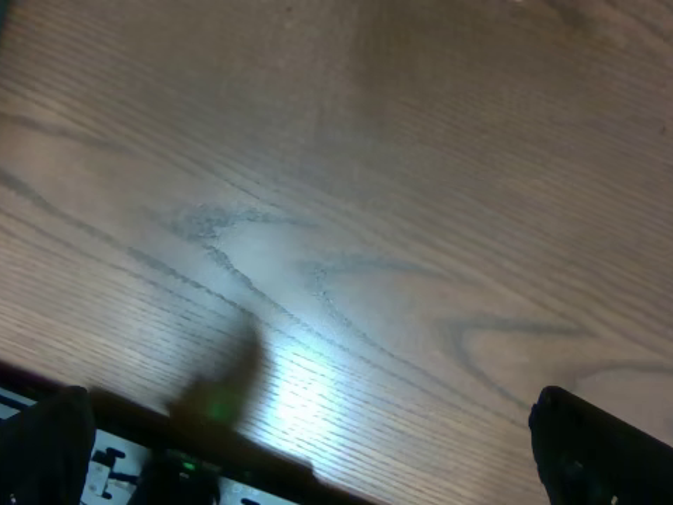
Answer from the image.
depth of point column 213, row 38
(A) 299 mm
(B) 671 mm
(C) 200 mm
(D) 448 mm
=> (A) 299 mm
Point column 588, row 49 is how far from point column 187, row 272?
(A) 665 mm
(B) 314 mm
=> (B) 314 mm
Depth reading at point column 438, row 285?
(A) 188 mm
(B) 338 mm
=> (B) 338 mm
i need the depth for point column 187, row 272
(A) 333 mm
(B) 81 mm
(C) 129 mm
(D) 208 mm
=> (A) 333 mm
